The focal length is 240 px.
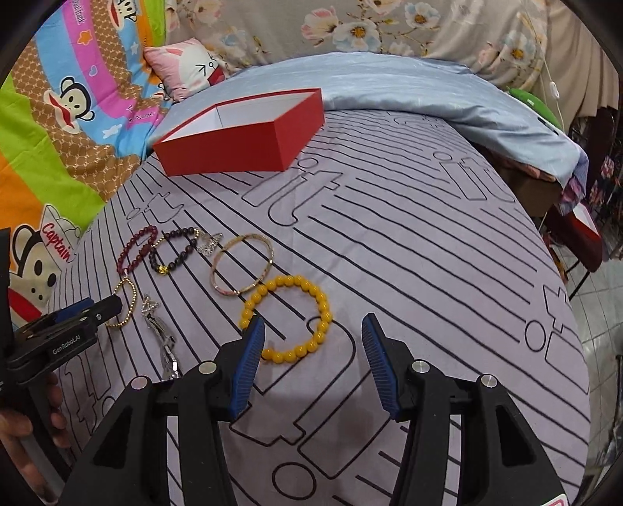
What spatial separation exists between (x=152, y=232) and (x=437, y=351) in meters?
0.309

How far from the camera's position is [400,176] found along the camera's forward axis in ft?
0.788

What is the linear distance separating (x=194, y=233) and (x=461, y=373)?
262 mm

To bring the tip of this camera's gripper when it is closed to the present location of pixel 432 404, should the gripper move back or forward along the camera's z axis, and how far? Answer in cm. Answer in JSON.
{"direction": "back", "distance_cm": 7.2}

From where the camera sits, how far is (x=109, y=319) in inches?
6.81

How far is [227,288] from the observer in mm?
182

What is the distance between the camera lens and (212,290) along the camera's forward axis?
183 mm

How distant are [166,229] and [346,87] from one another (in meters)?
0.456

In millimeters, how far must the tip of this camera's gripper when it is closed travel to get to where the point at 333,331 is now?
24

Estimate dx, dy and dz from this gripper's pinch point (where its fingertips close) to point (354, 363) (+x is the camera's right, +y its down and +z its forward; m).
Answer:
(0.024, 0.024, 0.005)

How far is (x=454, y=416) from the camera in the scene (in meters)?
0.103

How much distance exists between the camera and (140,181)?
1.156ft

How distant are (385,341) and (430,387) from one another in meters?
0.032

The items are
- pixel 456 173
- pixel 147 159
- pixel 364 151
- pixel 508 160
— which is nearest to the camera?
pixel 456 173

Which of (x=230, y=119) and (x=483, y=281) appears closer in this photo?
(x=483, y=281)

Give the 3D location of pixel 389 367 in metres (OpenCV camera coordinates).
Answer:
(0.028, 0.039, 0.079)

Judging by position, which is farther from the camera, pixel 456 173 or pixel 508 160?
pixel 508 160

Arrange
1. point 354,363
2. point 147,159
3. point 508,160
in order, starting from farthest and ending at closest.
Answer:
point 147,159
point 508,160
point 354,363

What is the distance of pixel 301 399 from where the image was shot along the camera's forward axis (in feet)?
0.408

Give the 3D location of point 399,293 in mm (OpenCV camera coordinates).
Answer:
(60, 22, 158)

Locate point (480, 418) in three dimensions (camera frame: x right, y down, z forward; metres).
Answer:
(0.051, 0.048, 0.048)

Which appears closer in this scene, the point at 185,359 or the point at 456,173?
the point at 185,359

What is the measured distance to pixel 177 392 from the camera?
6.5 centimetres

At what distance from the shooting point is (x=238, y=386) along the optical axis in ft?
0.241

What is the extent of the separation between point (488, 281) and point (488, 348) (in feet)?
0.179

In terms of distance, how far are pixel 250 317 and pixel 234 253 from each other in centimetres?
6.9

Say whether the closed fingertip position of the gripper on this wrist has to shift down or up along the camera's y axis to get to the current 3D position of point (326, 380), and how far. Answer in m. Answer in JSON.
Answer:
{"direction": "down", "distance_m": 0.033}
